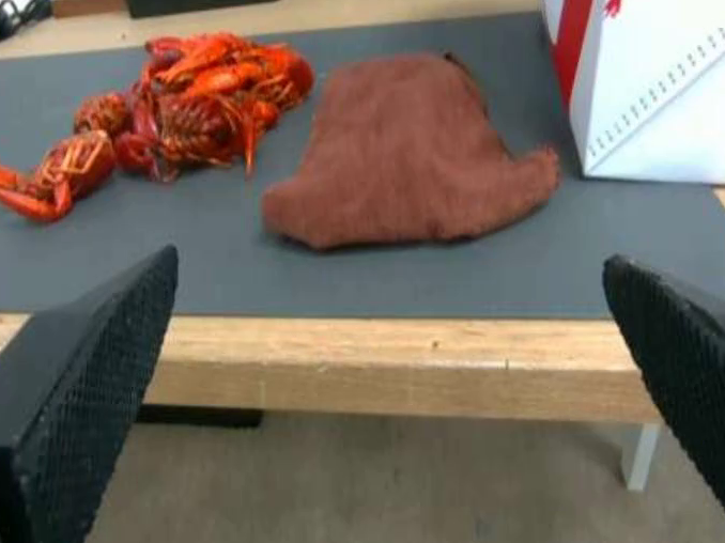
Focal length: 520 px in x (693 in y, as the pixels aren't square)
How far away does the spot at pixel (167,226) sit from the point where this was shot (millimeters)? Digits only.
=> 308
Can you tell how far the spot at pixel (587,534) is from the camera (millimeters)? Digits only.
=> 1053
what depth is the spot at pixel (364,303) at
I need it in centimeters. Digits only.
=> 25
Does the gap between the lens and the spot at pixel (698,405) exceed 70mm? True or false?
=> true
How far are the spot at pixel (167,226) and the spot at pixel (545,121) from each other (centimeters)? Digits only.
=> 26
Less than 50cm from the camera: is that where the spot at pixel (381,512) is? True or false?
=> false
